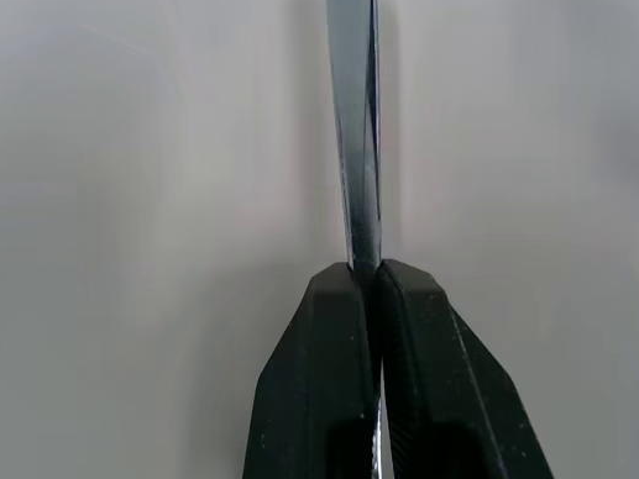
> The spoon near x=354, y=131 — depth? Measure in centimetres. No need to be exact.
I'd say 11 centimetres.
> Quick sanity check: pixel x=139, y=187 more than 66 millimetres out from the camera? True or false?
true
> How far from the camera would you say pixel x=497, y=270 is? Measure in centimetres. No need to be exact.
Approximately 11 centimetres.
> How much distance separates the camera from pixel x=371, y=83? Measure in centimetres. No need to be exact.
The depth is 11 centimetres.
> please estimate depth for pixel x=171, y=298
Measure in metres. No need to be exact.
The depth is 0.10 metres.
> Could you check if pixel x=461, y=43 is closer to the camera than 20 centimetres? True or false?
true
